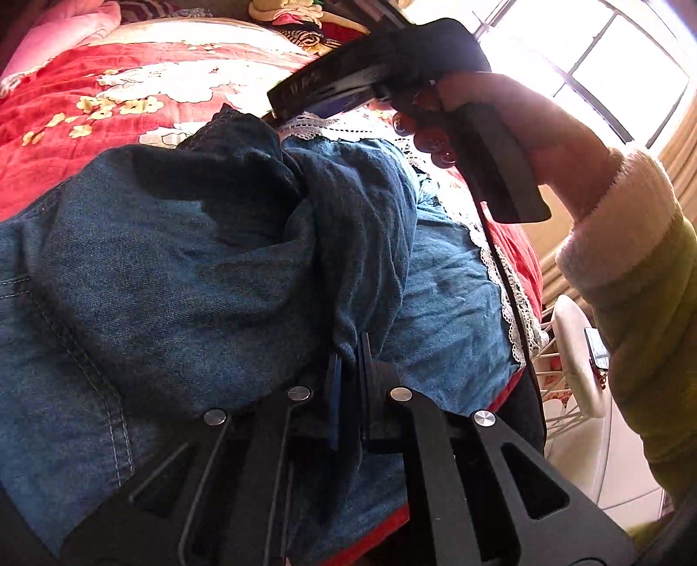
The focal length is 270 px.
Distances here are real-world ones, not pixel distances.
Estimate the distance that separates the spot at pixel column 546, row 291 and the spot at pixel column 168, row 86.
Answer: 1577 millimeters
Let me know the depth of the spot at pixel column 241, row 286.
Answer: 90 millimeters
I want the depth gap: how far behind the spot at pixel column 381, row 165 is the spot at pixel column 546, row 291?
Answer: 972 millimeters
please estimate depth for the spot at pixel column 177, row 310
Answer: 71 millimeters
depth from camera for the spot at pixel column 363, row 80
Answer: 118 millimeters
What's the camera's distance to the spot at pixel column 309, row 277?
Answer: 110 millimeters
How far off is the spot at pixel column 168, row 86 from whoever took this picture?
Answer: 173 millimeters
